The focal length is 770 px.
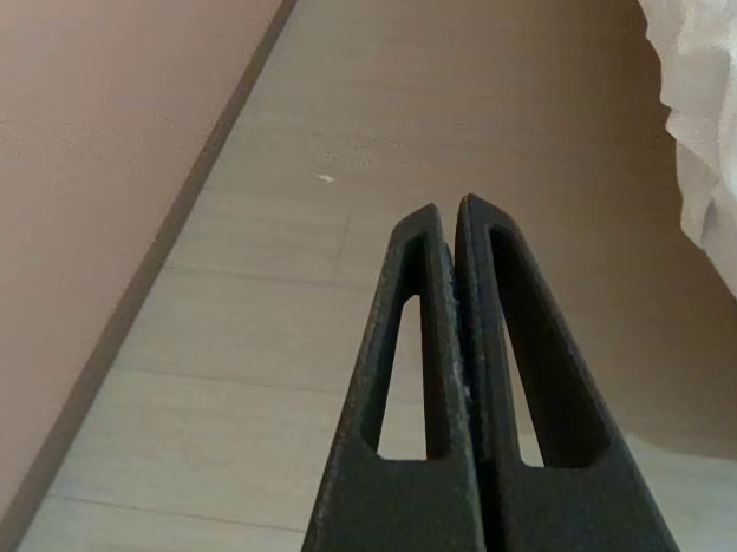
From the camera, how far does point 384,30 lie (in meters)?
1.740

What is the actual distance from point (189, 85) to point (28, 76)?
46.0 cm

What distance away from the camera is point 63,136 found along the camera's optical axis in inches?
33.92

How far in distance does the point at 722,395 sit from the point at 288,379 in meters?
0.571

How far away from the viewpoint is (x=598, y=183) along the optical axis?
133.3 cm

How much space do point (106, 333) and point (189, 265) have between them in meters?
0.195

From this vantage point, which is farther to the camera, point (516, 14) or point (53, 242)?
point (516, 14)

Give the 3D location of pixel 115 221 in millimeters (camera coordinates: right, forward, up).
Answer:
(-330, 1011, 72)

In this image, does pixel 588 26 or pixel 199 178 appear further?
pixel 588 26

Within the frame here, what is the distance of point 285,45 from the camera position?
167.7 cm

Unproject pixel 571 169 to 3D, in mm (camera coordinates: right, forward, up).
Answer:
(363, 1362, 191)

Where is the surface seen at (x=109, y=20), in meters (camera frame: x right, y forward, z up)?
(-0.316, 0.939, 0.313)

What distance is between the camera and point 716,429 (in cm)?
96.2

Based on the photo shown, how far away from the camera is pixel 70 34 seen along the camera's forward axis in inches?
33.46

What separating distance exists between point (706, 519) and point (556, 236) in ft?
1.642

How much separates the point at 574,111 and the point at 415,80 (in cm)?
32.8

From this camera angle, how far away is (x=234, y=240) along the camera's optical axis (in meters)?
1.218

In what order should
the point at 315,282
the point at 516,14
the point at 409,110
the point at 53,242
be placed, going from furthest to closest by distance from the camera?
the point at 516,14
the point at 409,110
the point at 315,282
the point at 53,242

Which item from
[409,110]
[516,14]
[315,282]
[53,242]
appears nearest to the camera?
[53,242]

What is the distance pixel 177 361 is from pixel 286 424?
181 millimetres

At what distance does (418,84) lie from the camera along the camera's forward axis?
1.569 m

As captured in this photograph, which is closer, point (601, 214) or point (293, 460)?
point (293, 460)

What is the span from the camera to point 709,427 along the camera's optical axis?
965mm
